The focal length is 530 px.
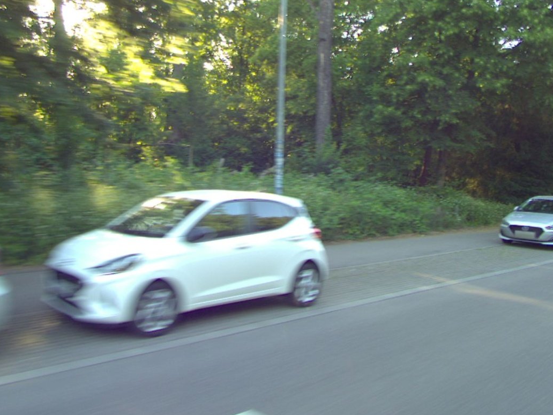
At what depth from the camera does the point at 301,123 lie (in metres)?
25.2

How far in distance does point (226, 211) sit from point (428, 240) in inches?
427

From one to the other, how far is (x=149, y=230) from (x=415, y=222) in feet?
44.8

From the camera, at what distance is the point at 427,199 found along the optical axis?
2022 centimetres

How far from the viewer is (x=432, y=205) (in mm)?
22306

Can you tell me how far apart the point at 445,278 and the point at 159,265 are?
620 cm

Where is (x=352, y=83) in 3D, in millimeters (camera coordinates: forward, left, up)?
(23538, -3225, 5170)

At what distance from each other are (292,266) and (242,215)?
1.02m

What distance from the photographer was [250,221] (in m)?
6.60

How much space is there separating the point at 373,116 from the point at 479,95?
14.5ft

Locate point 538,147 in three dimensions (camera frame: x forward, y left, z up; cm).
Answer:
(2694, -1222, 275)

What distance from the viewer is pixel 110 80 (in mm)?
10526

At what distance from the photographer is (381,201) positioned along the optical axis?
17275 mm

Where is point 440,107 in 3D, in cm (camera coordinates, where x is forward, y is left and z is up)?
(2326, -677, 403)

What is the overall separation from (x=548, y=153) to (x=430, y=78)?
795cm

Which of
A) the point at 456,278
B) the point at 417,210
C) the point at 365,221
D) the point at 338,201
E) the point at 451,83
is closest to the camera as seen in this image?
the point at 456,278

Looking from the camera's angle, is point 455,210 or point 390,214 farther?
point 455,210

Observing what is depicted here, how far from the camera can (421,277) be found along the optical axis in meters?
9.90

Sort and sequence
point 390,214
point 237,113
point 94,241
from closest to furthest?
point 94,241, point 390,214, point 237,113

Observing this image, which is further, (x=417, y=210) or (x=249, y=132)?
(x=249, y=132)

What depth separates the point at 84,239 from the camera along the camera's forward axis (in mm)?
5873

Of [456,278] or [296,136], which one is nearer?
[456,278]

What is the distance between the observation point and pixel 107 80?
11788 mm
